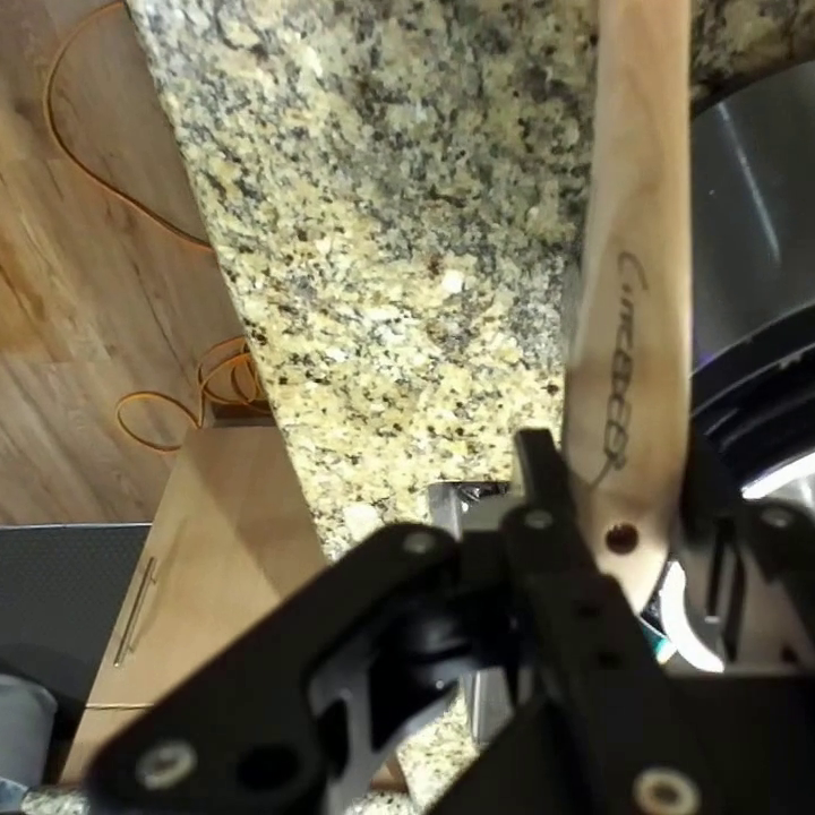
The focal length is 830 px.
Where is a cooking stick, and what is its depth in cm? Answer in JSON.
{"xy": [632, 226], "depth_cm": 14.9}
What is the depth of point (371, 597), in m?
0.107
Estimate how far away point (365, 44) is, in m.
0.379
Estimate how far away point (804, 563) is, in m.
0.114
